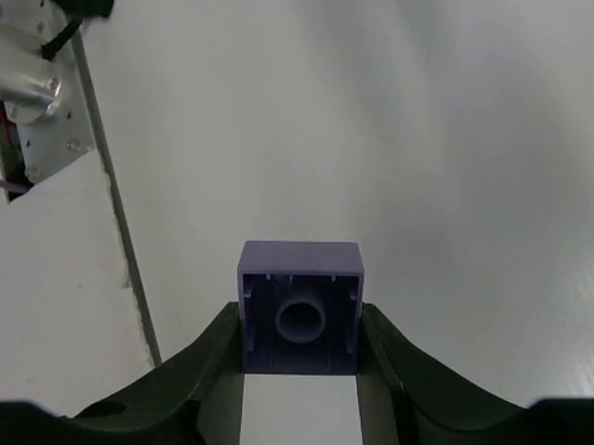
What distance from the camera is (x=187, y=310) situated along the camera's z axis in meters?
0.393

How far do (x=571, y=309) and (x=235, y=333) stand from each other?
0.744ft

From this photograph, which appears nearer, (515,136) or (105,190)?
(515,136)

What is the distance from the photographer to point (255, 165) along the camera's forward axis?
0.371 metres

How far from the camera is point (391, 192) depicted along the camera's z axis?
322 mm

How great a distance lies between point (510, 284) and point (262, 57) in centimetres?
23.5

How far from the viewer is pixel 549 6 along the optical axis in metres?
0.285

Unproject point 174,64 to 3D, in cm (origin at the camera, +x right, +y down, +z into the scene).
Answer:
(-10.0, -12.8, 41.2)

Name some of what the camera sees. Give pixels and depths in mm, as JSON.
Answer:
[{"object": "purple lego", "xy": [302, 306], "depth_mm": 131}]

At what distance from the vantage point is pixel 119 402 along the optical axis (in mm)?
77

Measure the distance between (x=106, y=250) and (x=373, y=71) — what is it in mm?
269

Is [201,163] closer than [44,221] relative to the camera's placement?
Yes

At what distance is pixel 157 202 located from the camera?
41.3cm

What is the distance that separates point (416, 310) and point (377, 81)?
0.152 m

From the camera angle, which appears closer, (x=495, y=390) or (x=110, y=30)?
(x=495, y=390)

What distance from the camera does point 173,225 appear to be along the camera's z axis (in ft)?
1.326

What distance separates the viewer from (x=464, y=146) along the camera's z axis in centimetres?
30.2

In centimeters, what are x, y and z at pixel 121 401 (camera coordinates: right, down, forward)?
(-2.8, 2.8, 7.8)
